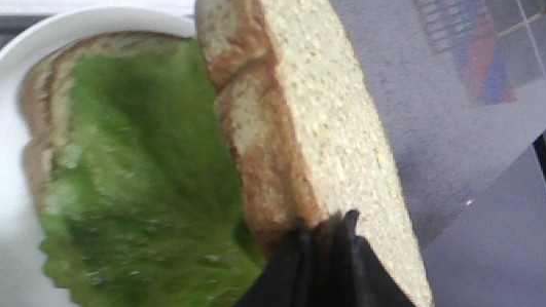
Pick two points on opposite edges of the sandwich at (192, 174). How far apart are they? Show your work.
True size: about 12.3 cm
Edge pixels: (40, 217), (380, 122)
Size in pixels = sqrt((380 - 40)^2 + (217 - 122)^2) = 353 px
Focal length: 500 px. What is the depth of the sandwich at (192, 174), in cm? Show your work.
Depth = focal length * true size / size in pixels = 500 * 12.3 / 353 = 17.4 cm
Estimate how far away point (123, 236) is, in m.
0.182
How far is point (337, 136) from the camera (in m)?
0.141
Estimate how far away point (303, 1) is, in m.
0.145
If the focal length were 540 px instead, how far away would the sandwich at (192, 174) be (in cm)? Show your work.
Depth = focal length * true size / size in pixels = 540 * 12.3 / 353 = 18.8 cm
